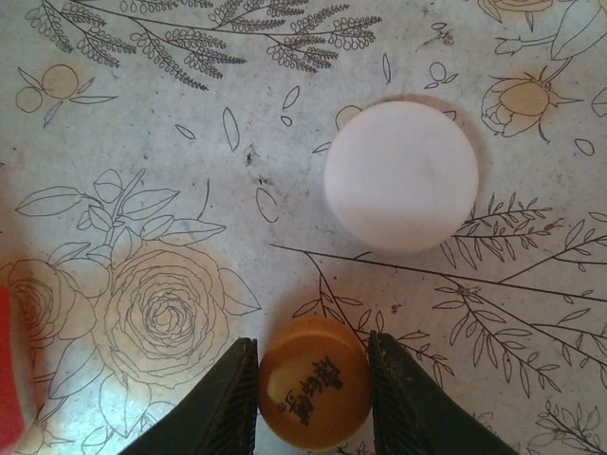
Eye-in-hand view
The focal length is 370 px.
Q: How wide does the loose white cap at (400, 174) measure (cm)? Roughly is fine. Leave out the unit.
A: 4
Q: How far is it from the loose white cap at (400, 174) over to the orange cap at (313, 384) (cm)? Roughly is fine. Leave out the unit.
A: 6
